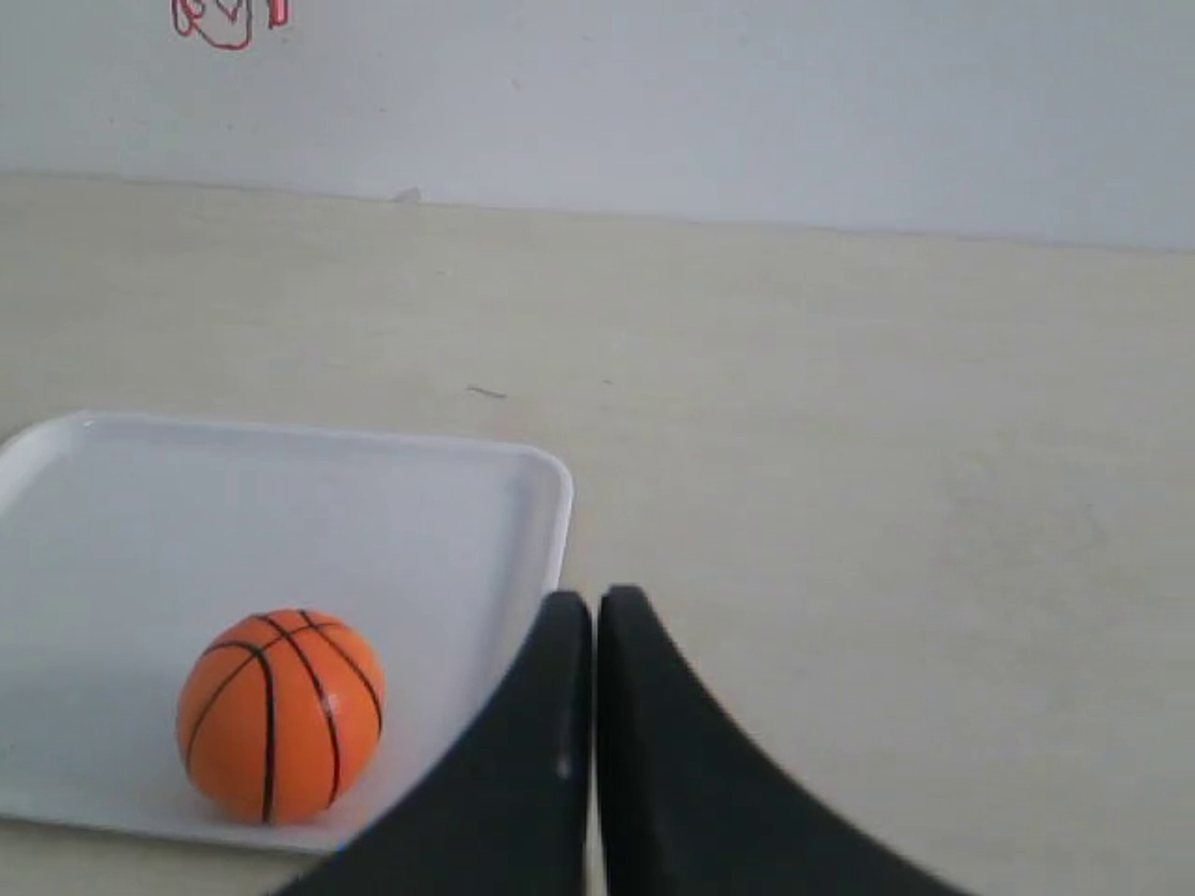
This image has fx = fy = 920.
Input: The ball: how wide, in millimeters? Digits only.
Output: 56
